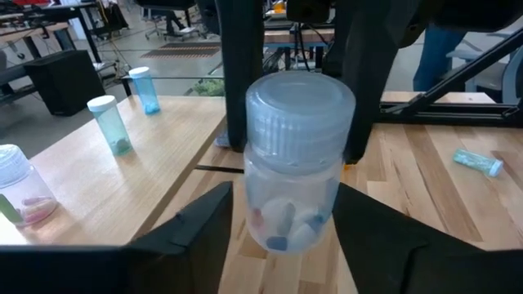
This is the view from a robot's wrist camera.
**Question:** Compute the up-down displacement of the white cap at (99, 104) from the gripper's pointing axis in the gripper frame.
**Answer:** 0.2 inches up.

**Question:** Would the gripper have to move left or right to meet the white cap at (99, 104)?
**Answer:** Left.

**Question:** How much further along its pointing direction must the tool tip go to reach the level of the white cap at (99, 104)?
**Answer:** About 6.8 inches.

